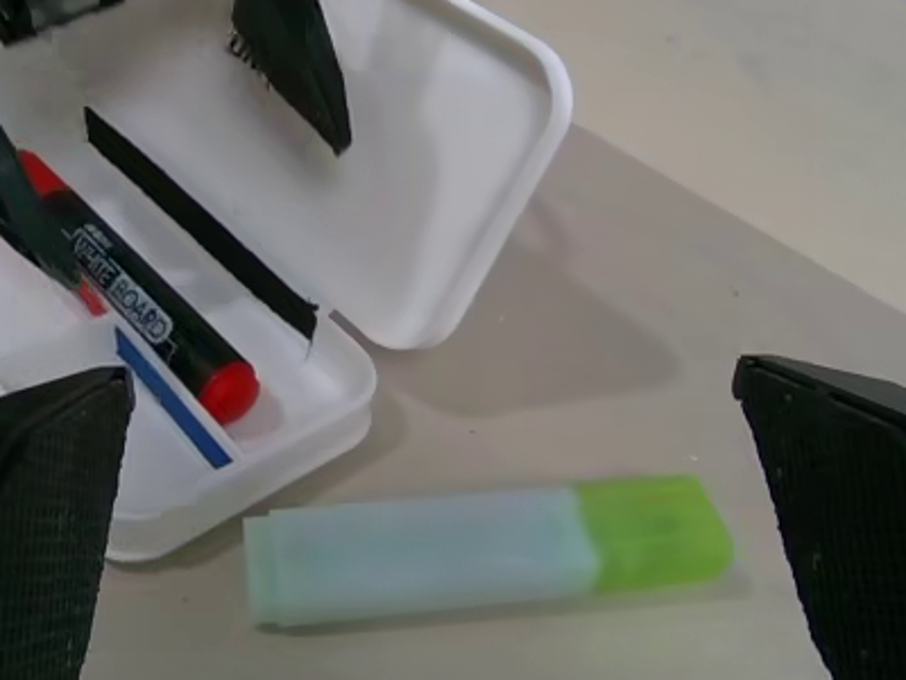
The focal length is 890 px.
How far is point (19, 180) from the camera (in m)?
0.206
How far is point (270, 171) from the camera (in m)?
0.265
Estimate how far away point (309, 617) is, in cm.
18.4
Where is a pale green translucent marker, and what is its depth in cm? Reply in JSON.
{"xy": [370, 561], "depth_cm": 18.8}
